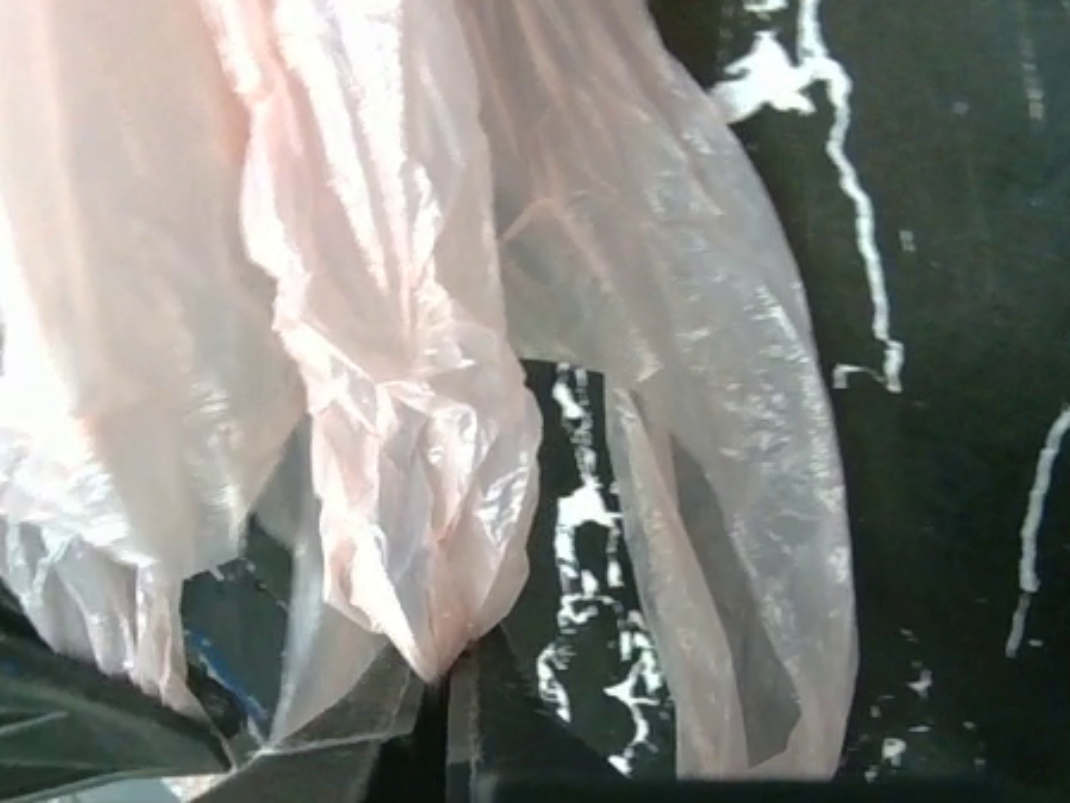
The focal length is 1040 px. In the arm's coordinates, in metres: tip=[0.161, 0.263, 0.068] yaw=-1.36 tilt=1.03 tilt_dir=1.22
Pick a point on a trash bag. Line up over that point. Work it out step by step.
Trash bag: at (351, 229)
Where the gripper would land: (688, 549)
Offset right in the picture ≈ -0.015 m
Offset up in the picture ≈ 0.055 m
Picture right, in the arm's axes = (cos(yaw), sin(yaw)) = (cos(-1.36), sin(-1.36)) = (0.209, -0.978)
Picture up, in the arm's axes = (-sin(yaw), cos(yaw)) = (0.978, 0.209)
Move = offset right * picture right + offset up * picture up = -0.015 * (0.209, -0.978) + 0.055 * (0.978, 0.209) = (0.051, 0.026) m
Goal = tip + move = (0.161, 0.263) + (0.051, 0.026) = (0.212, 0.289) m
Length of the move = sqrt(0.051^2 + 0.026^2) = 0.057 m
Lined up before moving (within 0.02 m)? 0.057 >= 0.02, so no
